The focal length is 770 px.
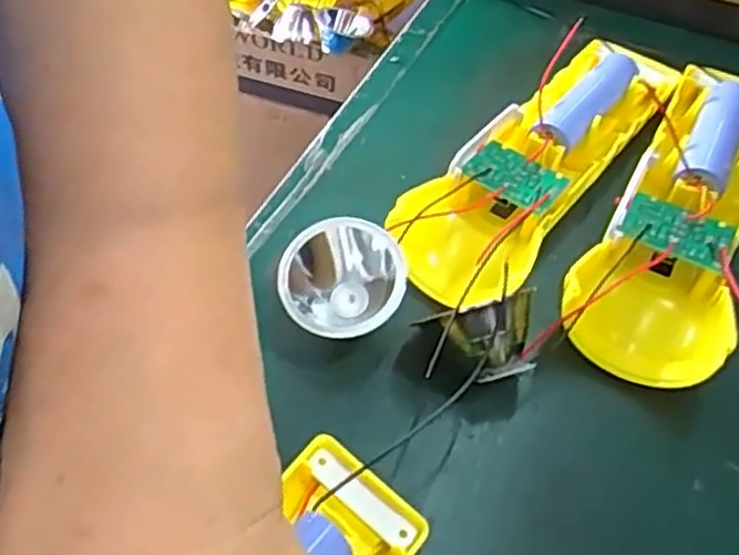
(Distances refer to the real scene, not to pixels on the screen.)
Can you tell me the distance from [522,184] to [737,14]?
0.580 feet

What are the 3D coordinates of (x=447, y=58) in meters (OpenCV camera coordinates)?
(0.038, -0.110, 0.383)

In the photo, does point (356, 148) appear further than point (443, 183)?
Yes

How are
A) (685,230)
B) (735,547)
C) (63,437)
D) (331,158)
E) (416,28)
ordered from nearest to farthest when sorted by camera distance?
(63,437) → (735,547) → (685,230) → (331,158) → (416,28)

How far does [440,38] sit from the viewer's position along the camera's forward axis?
39.3cm

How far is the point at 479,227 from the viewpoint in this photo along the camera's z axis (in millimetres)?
307

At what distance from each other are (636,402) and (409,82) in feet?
0.587

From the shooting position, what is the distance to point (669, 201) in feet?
0.998

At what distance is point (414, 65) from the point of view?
14.96 inches

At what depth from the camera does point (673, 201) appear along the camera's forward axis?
30.4cm

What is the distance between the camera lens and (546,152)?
311 millimetres

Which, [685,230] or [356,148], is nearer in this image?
[685,230]

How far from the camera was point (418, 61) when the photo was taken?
38.2 cm

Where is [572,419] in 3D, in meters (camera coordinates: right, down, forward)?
(0.066, 0.046, 0.273)

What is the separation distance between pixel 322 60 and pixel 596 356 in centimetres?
37.8

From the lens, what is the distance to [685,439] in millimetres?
272

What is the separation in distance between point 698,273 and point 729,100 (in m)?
0.090

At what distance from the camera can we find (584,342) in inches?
11.04

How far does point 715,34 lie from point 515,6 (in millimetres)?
98

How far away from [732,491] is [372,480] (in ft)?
0.376

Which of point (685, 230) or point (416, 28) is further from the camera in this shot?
point (416, 28)

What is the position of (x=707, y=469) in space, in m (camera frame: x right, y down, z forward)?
(0.106, 0.059, 0.268)

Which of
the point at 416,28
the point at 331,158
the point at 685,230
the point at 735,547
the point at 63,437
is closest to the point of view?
the point at 63,437
